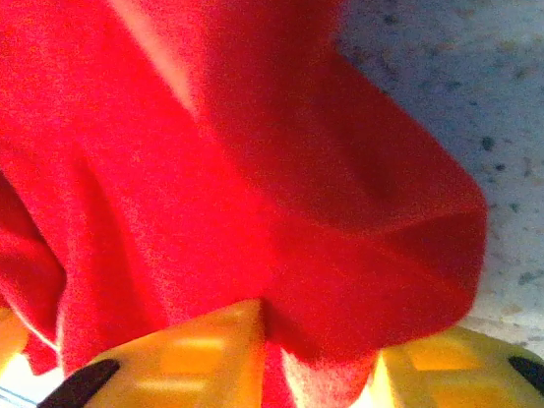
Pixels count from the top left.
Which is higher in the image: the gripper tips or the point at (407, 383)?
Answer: The gripper tips.
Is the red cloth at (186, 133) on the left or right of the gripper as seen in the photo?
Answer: Left.
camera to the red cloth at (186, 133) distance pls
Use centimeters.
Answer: Around 9.4cm.
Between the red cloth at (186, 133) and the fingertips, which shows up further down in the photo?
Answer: The fingertips.
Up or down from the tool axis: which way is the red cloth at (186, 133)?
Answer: Up.
